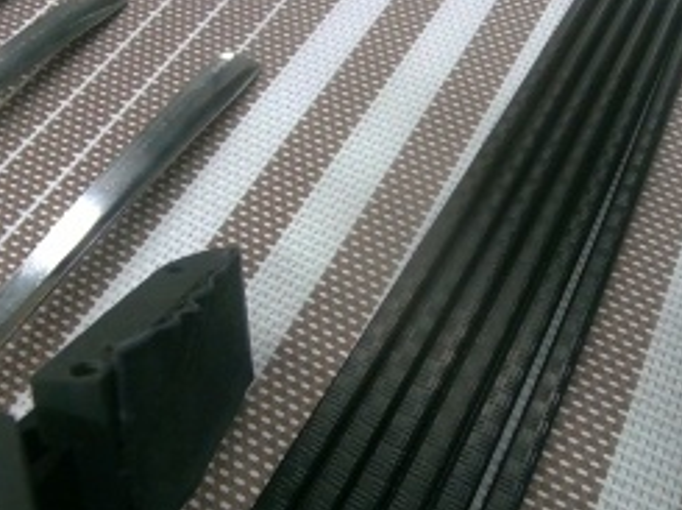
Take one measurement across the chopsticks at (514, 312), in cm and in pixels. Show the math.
Real size ≈ 3.3 cm
Endpoints: (415, 249), (577, 352)
Size in the image = √((577 − 415)² + (352 − 249)²) = 192 px
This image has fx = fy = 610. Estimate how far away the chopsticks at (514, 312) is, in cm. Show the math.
Depth = focal length × real size / size in the image = 610 × 3.3 / 192 = 10.5 cm
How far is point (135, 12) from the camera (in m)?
0.143
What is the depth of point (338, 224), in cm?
11.5
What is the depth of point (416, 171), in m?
0.120
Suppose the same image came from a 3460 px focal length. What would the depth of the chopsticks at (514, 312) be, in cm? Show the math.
Depth = focal length × real size / size in the image = 3460 × 3.3 / 192 = 59.5 cm
